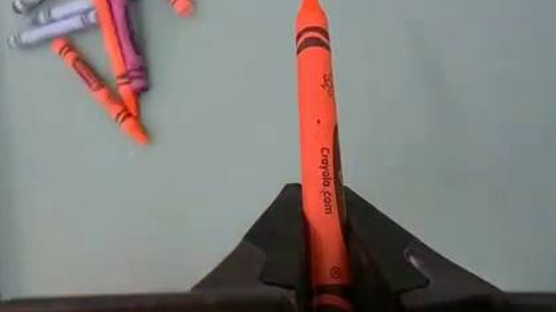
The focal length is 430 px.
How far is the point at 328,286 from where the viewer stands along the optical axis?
78 millimetres

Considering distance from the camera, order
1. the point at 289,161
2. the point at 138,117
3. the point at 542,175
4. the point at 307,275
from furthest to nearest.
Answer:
the point at 138,117
the point at 289,161
the point at 542,175
the point at 307,275

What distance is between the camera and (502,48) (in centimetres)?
16.1

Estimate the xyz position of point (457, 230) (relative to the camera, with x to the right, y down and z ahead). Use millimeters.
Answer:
(71, 29, 172)

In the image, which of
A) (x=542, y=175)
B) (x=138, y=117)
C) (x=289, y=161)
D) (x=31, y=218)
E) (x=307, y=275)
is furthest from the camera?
(x=31, y=218)

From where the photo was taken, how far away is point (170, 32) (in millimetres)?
224

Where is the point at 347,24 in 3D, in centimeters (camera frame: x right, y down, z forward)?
(3.0, -5.8, 18.5)

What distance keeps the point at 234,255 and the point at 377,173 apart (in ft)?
0.403

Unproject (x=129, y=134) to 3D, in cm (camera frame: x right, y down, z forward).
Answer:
(-8.3, -1.2, 23.9)

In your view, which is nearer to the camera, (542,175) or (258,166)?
(542,175)

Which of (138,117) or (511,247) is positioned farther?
(138,117)

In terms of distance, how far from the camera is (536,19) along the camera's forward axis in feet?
0.509

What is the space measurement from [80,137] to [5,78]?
79 millimetres

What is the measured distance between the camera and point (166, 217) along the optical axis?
0.761ft

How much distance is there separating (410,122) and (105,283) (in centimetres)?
19.3

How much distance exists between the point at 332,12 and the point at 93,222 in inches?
7.10

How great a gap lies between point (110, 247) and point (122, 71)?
101mm

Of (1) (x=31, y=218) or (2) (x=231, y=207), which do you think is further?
(1) (x=31, y=218)

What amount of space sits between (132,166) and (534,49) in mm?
200

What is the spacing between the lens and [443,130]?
0.563ft

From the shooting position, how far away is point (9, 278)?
28.9 centimetres

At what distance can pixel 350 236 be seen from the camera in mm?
80

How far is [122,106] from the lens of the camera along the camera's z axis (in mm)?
231
